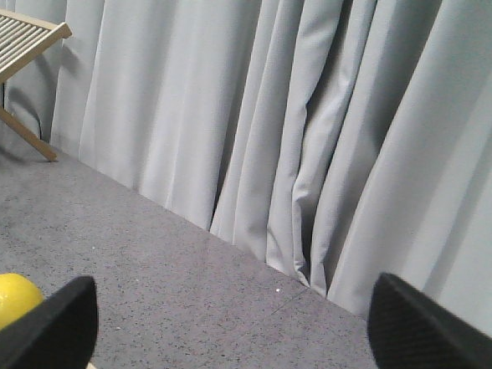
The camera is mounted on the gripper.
1. Along the approach axis only, how far from the fingertips to the lemon located at 2,297? No need to be exact.
0.18 m
2. Left or right of the gripper: the lemon located at 2,297?
left
